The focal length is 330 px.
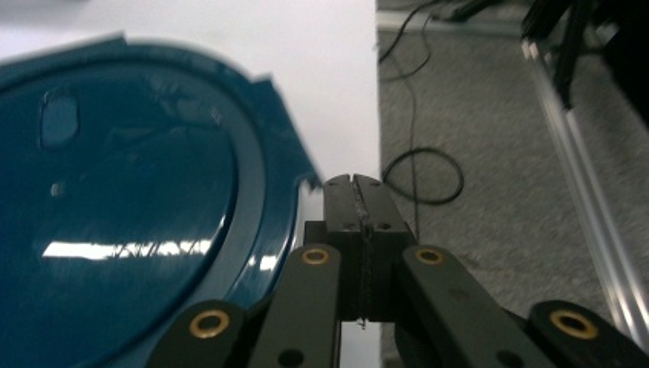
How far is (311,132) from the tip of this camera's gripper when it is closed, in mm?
105

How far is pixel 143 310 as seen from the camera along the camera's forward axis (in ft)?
0.383

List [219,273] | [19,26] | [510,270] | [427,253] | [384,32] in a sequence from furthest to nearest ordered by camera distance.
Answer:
[384,32], [510,270], [19,26], [219,273], [427,253]

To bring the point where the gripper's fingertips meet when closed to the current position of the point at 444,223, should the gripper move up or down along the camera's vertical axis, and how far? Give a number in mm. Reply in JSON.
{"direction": "down", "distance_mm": 108}

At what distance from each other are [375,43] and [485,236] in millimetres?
857

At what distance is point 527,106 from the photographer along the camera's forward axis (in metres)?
1.196

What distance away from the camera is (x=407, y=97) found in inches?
47.16

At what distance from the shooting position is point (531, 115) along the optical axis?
1.175 metres

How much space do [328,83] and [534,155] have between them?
43.59 inches

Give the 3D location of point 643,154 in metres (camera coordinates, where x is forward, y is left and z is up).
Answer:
(1.092, -1.055, 0.097)

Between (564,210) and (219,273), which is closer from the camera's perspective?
(219,273)

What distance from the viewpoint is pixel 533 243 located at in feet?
3.100

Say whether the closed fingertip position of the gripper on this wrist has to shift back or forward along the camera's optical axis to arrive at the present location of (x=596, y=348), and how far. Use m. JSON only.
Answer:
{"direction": "back", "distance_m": 0.063}

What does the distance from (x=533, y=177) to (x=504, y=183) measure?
0.341 feet

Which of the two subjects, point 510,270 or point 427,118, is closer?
point 510,270

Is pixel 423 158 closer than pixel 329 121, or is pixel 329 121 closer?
pixel 329 121

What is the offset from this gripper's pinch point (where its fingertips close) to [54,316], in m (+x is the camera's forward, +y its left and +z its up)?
(0.023, 0.120, -0.048)

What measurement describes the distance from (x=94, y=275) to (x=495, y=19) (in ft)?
5.669

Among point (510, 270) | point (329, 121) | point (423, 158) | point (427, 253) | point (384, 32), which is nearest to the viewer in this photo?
point (427, 253)

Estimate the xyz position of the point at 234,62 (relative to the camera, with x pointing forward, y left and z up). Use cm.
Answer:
(23.8, 6.4, 8.7)

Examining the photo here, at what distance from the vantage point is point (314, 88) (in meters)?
0.227

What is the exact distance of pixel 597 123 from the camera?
1.158 meters

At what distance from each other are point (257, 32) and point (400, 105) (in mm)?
990

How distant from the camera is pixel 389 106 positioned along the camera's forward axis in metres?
1.174

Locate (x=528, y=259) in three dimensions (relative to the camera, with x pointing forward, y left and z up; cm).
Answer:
(92.2, -57.1, -21.2)

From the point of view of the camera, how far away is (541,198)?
101.6cm

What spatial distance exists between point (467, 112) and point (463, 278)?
123.7cm
